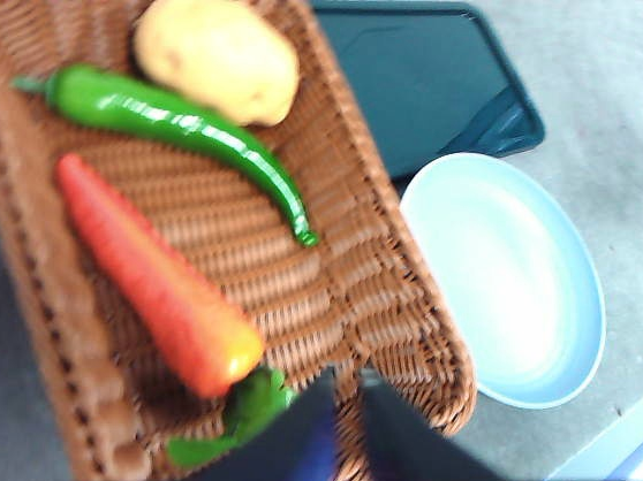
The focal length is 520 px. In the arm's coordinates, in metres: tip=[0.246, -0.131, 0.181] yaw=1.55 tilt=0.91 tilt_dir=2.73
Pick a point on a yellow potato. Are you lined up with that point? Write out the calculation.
Yellow potato: pixel (216, 58)
Spot straight below the gripper: (199, 475)
Error right in the image ≈ -0.030 m (measured in the arm's xy plane; from this camera angle, the point appears right of the landing spot)
Error up in the image ≈ 0.203 m
Image right, in the arm's axes = (cos(yaw), sin(yaw)) = (cos(1.55), sin(1.55)) = (0.021, 1.000)
Image up, in the arm's axes = (-sin(yaw), cos(yaw)) = (-1.000, 0.021)
Move = error right * image right + error up * image up = -0.030 * (0.021, 1.000) + 0.203 * (-1.000, 0.021) = (-0.204, -0.026) m
New position = tip + move = (0.246, -0.131) + (-0.204, -0.026) = (0.042, -0.157) m
Distance to move = sqrt((-0.204)^2 + (-0.026)^2) = 0.206 m
Lined up (within 0.02 m)? 0.206 >= 0.02, so no
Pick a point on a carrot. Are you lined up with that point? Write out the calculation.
Carrot: pixel (157, 276)
Spot straight below the gripper: (199, 475)
Error right in the image ≈ -0.040 m
Error up in the image ≈ 0.081 m
Image right, in the arm's axes = (cos(yaw), sin(yaw)) = (cos(1.55), sin(1.55)) = (0.021, 1.000)
Image up, in the arm's axes = (-sin(yaw), cos(yaw)) = (-1.000, 0.021)
Move = error right * image right + error up * image up = -0.040 * (0.021, 1.000) + 0.081 * (-1.000, 0.021) = (-0.082, -0.038) m
New position = tip + move = (0.246, -0.131) + (-0.082, -0.038) = (0.164, -0.169) m
Distance to move = sqrt((-0.082)^2 + (-0.038)^2) = 0.090 m
Lined up (within 0.02 m)? 0.090 >= 0.02, so no
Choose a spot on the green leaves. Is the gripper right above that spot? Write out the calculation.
Green leaves: pixel (242, 409)
Spot straight below the gripper: (199, 475)
Error right in the image ≈ 0.005 m
Error up in the image ≈ 0.024 m
Image right, in the arm's axes = (cos(yaw), sin(yaw)) = (cos(1.55), sin(1.55)) = (0.021, 1.000)
Image up, in the arm's axes = (-sin(yaw), cos(yaw)) = (-1.000, 0.021)
Move = error right * image right + error up * image up = 0.005 * (0.021, 1.000) + 0.024 * (-1.000, 0.021) = (-0.024, 0.006) m
New position = tip + move = (0.246, -0.131) + (-0.024, 0.006) = (0.222, -0.125) m
Distance to move = sqrt((-0.024)^2 + 0.006^2) = 0.025 m
Lined up (within 0.02 m)? 0.025 >= 0.02, so no
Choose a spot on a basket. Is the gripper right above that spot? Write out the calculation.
Basket: pixel (415, 335)
Spot straight below the gripper: (199, 475)
Error right in the image ≈ 0.102 m
Error up in the image ≈ 0.074 m
Image right, in the arm's axes = (cos(yaw), sin(yaw)) = (cos(1.55), sin(1.55)) = (0.021, 1.000)
Image up, in the arm's axes = (-sin(yaw), cos(yaw)) = (-1.000, 0.021)
Move = error right * image right + error up * image up = 0.102 * (0.021, 1.000) + 0.074 * (-1.000, 0.021) = (-0.072, 0.104) m
New position = tip + move = (0.246, -0.131) + (-0.072, 0.104) = (0.174, -0.027) m
Distance to move = sqrt((-0.072)^2 + 0.104^2) = 0.126 m
Lined up (within 0.02 m)? 0.126 >= 0.02, so no
